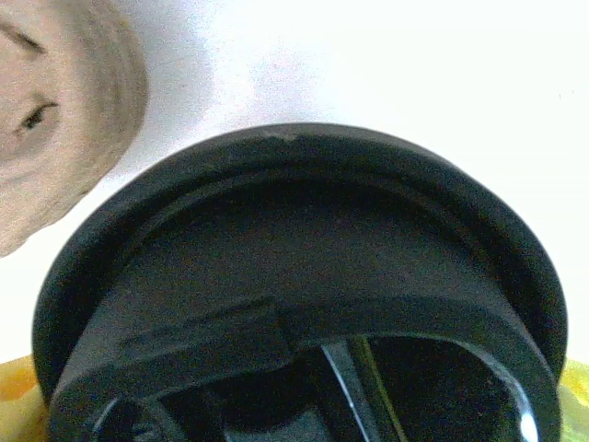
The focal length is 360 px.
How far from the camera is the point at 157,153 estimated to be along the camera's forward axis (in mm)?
174

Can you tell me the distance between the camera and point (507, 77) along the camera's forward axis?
0.16 metres

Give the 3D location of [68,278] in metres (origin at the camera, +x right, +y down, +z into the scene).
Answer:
(-0.044, 0.011, 0.070)

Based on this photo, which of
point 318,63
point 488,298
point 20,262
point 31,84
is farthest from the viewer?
point 20,262

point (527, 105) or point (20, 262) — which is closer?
point (527, 105)

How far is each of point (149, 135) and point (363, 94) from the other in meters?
0.10

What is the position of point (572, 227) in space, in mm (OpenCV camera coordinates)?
(147, 4, 188)

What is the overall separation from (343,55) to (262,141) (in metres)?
0.12

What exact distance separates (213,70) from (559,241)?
0.644 feet

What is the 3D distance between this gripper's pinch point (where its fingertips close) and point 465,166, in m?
0.13

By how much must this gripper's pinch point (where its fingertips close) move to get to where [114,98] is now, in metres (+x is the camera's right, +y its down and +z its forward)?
(-0.052, -0.069, 0.008)

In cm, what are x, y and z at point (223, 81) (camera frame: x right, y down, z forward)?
(-3.1, -6.3, 16.2)

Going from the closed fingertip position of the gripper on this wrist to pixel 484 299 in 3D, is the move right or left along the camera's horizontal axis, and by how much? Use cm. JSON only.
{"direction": "right", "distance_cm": 2.8}

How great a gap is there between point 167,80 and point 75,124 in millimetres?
76

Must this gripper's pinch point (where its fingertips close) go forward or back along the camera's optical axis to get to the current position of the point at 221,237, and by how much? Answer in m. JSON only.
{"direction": "back", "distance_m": 0.032}

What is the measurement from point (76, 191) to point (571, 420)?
132mm

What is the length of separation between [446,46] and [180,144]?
12.8cm

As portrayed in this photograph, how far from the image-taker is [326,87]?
0.534 feet

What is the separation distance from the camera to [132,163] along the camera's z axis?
0.18 metres

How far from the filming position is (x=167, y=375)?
0.166 feet

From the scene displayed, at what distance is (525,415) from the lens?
61 millimetres

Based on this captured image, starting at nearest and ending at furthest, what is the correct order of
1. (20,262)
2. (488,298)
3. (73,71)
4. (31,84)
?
(488,298), (73,71), (31,84), (20,262)

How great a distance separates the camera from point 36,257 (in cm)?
19.6

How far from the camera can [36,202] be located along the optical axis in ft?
0.34

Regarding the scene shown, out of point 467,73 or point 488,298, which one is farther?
point 467,73

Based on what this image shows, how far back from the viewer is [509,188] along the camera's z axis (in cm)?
18.0

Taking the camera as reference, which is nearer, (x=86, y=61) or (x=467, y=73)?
(x=86, y=61)
